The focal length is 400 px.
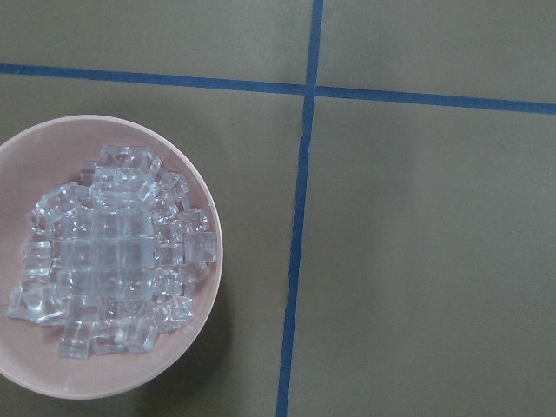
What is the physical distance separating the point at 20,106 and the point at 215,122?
195mm

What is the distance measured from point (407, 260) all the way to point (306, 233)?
0.319 feet

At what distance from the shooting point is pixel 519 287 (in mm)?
370

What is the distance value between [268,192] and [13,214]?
21.7cm

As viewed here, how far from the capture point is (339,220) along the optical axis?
0.38 meters

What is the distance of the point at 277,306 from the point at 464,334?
0.17 metres

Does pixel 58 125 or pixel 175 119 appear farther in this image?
pixel 175 119

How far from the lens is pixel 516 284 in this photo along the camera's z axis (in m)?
0.37

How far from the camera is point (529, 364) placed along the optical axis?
0.36 metres

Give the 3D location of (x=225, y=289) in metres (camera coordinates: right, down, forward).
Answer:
(-0.050, 0.078, 0.378)

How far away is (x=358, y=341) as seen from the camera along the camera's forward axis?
37.1 centimetres

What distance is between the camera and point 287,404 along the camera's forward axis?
0.37 meters

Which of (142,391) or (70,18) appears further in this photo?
(70,18)

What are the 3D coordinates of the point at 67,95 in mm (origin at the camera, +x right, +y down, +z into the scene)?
(-209, -110, 396)

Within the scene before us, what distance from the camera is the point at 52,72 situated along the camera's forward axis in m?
0.40

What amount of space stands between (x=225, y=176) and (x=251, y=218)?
0.155ft

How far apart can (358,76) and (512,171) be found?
17.1 cm

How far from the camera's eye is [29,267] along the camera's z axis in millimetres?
330

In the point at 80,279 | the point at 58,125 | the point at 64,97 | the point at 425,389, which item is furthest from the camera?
the point at 64,97

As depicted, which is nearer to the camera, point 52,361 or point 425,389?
point 52,361

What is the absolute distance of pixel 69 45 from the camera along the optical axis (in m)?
0.40

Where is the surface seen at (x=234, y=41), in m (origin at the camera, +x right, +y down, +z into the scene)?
(-0.044, -0.163, 0.395)

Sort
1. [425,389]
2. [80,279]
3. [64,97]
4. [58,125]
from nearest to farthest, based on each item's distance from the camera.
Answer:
[58,125] → [80,279] → [425,389] → [64,97]
